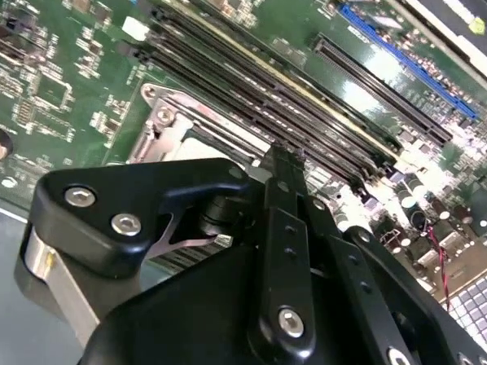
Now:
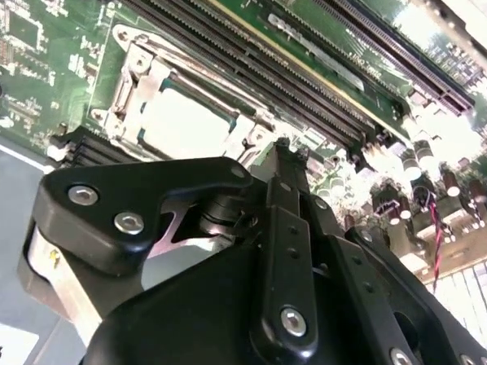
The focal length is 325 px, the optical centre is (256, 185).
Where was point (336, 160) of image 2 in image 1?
[340, 197]
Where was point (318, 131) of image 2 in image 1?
[324, 170]
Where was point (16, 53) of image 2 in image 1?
[38, 112]
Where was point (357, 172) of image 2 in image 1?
[363, 202]
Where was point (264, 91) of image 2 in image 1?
[278, 137]
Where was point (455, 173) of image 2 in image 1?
[441, 200]
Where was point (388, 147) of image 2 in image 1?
[388, 177]
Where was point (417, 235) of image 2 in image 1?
[418, 261]
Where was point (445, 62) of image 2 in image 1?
[424, 105]
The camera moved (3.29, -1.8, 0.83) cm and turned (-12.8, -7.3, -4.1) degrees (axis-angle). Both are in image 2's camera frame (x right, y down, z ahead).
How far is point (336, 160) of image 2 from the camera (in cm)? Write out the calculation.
In image 1: (340, 197)
Lens distortion: small
Corrected for the turn = (340, 197) rotated by (12.8, 7.3, 4.1) degrees = (389, 131)
Parallax in x = 389 - 336 = 53 px
Pixels from centre = 389 - 256 = 133 px
Depth = (focal length · move right - pixels from centre · move ahead) / parallax = (325 · 3.29 - 133 · 0.83) / 53 = (1069.25 - 110.39) / 53 = 958.86 / 53 = 18.1 cm
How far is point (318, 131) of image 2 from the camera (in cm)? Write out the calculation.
In image 1: (324, 170)
Lens distortion: small
Corrected for the turn = (324, 170) rotated by (12.8, 7.3, 4.1) degrees = (376, 100)
Parallax in x = 376 - 318 = 58 px
Pixels from centre = 376 - 256 = 120 px
Depth = (focal length · move right - pixels from centre · move ahead) / parallax = (325 · 3.29 - 120 · 0.83) / 58 = (1069.25 - 99.6) / 58 = 969.65 / 58 = 16.7 cm
